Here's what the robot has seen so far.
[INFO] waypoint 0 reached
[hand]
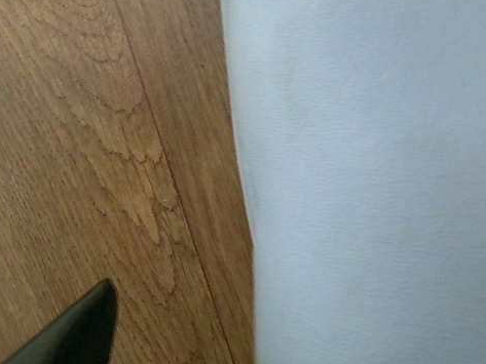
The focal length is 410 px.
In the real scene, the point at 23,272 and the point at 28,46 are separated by 7.9 centimetres, point to point.
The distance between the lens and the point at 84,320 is 7.8 centimetres.
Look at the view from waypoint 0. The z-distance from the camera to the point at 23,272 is 14.2 centimetres.
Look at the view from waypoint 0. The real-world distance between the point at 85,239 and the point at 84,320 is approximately 6.1 centimetres.
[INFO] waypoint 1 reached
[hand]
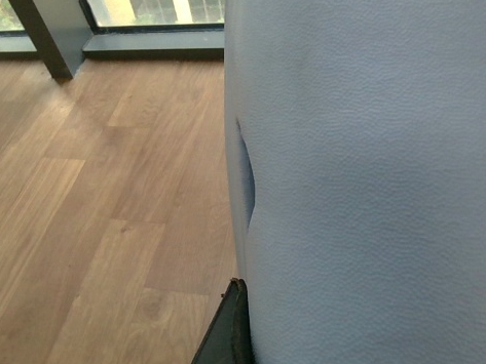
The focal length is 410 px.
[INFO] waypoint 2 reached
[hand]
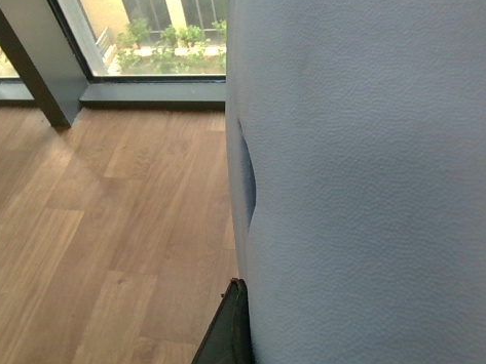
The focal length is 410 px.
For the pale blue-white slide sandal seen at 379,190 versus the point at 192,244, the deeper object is the point at 192,244.
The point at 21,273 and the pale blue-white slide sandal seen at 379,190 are 93.4 centimetres apart.
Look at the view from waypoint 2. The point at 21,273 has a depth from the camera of 83.5 centimetres.
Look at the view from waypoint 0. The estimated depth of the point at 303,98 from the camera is 8.3 centimetres.
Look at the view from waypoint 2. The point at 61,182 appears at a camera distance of 100.3 centimetres.
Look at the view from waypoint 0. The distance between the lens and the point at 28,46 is 13.4 centimetres.
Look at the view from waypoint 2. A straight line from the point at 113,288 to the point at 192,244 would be 17.9 centimetres long.
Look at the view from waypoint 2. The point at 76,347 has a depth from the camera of 71.1 centimetres.
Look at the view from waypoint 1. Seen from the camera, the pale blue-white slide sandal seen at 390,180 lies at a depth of 6.6 centimetres.
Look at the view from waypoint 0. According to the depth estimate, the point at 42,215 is 13.8 centimetres from the camera.
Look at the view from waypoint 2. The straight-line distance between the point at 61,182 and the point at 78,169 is 5.3 centimetres.
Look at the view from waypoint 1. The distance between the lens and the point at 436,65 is 6.9 centimetres.
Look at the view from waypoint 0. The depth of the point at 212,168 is 12.4 centimetres.
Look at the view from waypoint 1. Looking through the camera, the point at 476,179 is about 6.5 centimetres away.
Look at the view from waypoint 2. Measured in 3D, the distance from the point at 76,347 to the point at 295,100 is 77.9 centimetres.
